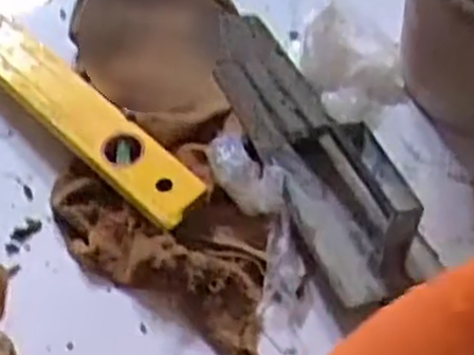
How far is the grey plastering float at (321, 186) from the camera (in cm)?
66.8
